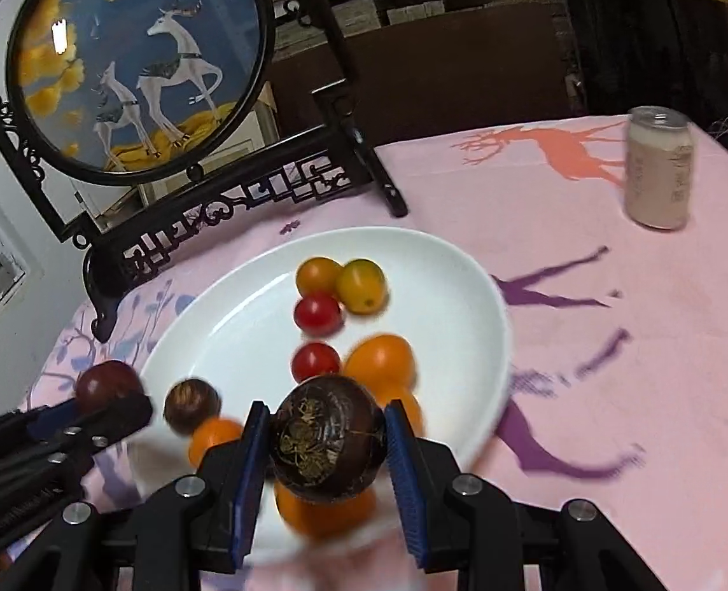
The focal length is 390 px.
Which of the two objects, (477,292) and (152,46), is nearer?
(477,292)

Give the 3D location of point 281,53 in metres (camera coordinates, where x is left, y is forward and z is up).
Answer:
(0.229, 0.990, 0.725)

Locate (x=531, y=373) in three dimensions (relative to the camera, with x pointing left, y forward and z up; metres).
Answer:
(-0.097, 0.208, -0.044)

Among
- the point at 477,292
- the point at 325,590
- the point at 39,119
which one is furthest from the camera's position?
the point at 39,119

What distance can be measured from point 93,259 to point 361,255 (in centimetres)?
33.8

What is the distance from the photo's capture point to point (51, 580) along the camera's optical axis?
3.8cm

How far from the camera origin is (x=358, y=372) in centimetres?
20.2

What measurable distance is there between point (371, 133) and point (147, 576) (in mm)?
1134

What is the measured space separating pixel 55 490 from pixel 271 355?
7.62 inches

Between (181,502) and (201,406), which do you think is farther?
(201,406)

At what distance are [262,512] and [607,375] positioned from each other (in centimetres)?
20.5

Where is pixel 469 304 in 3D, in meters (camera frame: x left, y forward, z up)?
(-0.065, 0.235, -0.005)

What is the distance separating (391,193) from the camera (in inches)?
14.78

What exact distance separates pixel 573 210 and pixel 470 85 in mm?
774

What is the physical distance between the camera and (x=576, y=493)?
0.492 feet

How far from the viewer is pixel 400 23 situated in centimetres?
84.9

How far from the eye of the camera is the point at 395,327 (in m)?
0.26

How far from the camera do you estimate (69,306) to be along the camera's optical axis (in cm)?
106.7

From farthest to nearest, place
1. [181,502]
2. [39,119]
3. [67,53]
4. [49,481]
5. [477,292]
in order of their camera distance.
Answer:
1. [39,119]
2. [67,53]
3. [477,292]
4. [49,481]
5. [181,502]

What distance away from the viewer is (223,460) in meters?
0.08

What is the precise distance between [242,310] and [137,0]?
34.1cm

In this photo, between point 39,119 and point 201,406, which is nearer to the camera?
point 201,406

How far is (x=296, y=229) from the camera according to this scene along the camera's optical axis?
420 mm
